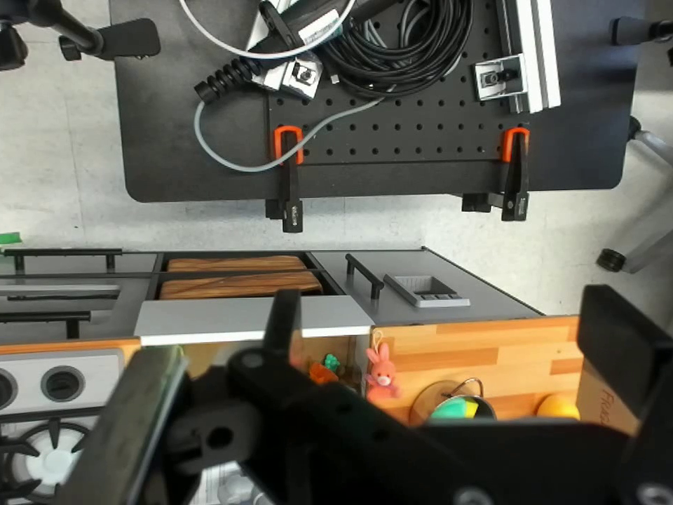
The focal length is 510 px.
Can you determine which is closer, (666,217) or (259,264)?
(259,264)

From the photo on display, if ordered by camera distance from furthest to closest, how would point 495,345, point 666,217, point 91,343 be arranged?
point 666,217, point 495,345, point 91,343

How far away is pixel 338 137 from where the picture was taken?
58.6cm

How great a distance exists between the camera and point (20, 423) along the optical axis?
0.70 m

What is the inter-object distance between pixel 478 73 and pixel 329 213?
32.07 inches

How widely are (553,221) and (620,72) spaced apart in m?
0.97

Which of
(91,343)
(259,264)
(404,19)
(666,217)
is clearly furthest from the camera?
(666,217)

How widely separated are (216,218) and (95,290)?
1.246ft

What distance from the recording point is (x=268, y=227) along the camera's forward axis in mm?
1347

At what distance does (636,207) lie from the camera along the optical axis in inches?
64.40

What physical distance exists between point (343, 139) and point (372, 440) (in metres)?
0.53

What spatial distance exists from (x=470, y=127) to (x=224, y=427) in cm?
58.5

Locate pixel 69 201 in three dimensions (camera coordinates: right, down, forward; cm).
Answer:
(-60.5, -11.6, 120.1)

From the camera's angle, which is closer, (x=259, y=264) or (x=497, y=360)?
(x=497, y=360)

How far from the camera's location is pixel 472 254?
1537mm

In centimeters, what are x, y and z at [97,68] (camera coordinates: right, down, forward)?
(-52.2, -40.3, 115.1)

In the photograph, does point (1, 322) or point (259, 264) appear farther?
point (259, 264)

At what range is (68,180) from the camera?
119.0 cm

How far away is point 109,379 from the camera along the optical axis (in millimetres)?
709

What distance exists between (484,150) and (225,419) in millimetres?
596

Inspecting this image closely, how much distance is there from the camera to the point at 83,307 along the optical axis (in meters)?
0.89

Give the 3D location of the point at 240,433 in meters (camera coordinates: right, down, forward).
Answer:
(-0.019, 0.036, 0.103)

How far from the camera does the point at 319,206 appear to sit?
1376mm
